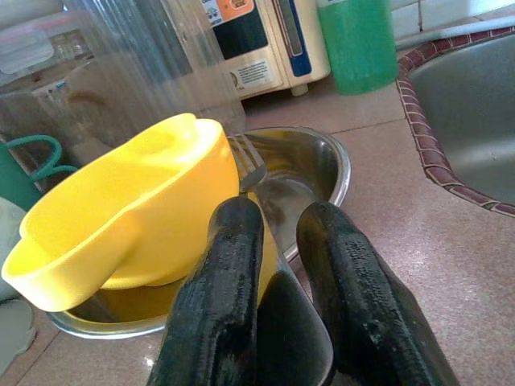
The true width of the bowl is 0.102 meters.
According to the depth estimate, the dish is 0.177 meters from the camera.
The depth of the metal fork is 0.202 meters.
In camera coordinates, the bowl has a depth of 0.116 meters.
